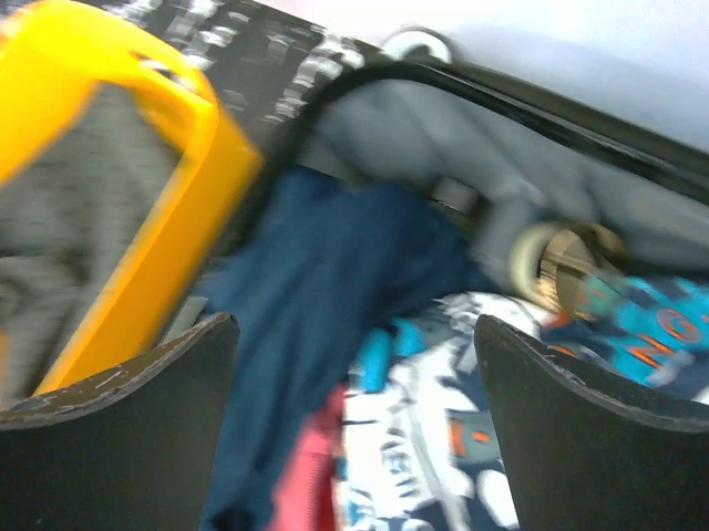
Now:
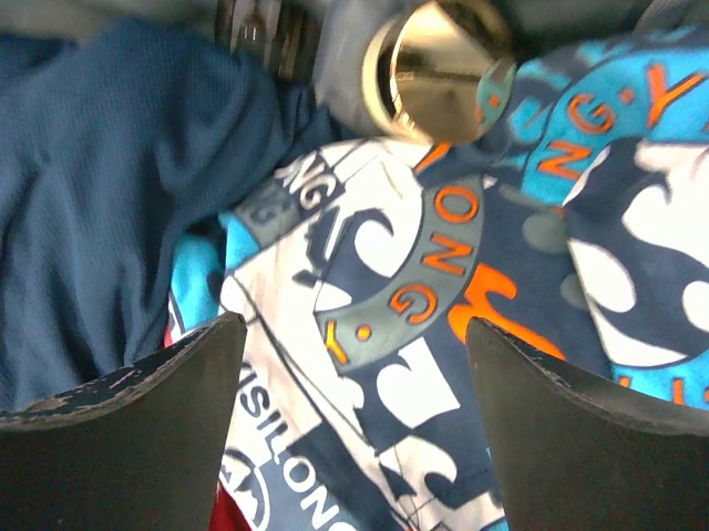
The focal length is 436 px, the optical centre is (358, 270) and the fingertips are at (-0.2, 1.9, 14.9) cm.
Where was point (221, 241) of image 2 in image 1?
[393, 336]
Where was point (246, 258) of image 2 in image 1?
[411, 353]
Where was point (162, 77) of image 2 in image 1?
[402, 222]
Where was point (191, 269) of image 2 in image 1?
[373, 349]
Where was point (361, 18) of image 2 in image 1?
[521, 215]
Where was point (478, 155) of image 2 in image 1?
[587, 329]
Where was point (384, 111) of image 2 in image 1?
[528, 281]
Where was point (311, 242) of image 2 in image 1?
[453, 356]
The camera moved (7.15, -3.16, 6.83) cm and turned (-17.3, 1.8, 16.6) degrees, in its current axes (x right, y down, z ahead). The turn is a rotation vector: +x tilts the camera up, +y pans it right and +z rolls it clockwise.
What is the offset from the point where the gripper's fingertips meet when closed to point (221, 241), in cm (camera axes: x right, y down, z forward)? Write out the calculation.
Same point in image 1: (393, 336)
Lens distortion: small
Corrected for the turn = (393, 336) rotated by (17.3, -1.8, -16.6) degrees = (378, 194)
Shift in x = 378 - 221 = 157 px
Pixels from centre = 378 - 358 = 20 px
Depth = (focal length · move right - pixels from centre · move ahead) / shift = (436 · 7.15 - 20 · 6.83) / 157 = (3117.4 - 136.6) / 157 = 2980.8 / 157 = 19.0 cm
Right of the camera = (x - centre x) · depth / focal length = (221 - 358) · 19.0 / 436 = -6.0 cm
Down from the camera = (y - centre y) · depth / focal length = (241 - 270) · 19.0 / 436 = -1.3 cm
From the fingertips = (right, down, depth) - fingertips = (-6.0, -1.3, 19.0) - (-0.2, 1.9, 14.9) = (-5.8, -3.2, 4.1) cm
Between the fingers? no
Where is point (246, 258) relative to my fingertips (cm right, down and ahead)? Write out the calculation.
Same point in image 1: (411, 353)
Lens distortion: small
Corrected for the turn = (411, 353) rotated by (17.3, -1.8, -16.6) degrees = (399, 205)
Shift in x = 399 - 246 = 153 px
Pixels from centre = 399 - 358 = 41 px
Depth = (focal length · move right - pixels from centre · move ahead) / shift = (436 · 7.15 - 41 · 6.83) / 153 = (3117.4 - 280.03) / 153 = 2837.37 / 153 = 18.5 cm
Right of the camera = (x - centre x) · depth / focal length = (246 - 358) · 18.5 / 436 = -4.8 cm
Down from the camera = (y - centre y) · depth / focal length = (258 - 270) · 18.5 / 436 = -0.5 cm
From the fingertips = (right, down, depth) - fingertips = (-4.8, -0.5, 18.5) - (-0.2, 1.9, 14.9) = (-4.6, -2.4, 3.6) cm
Between the fingers? no
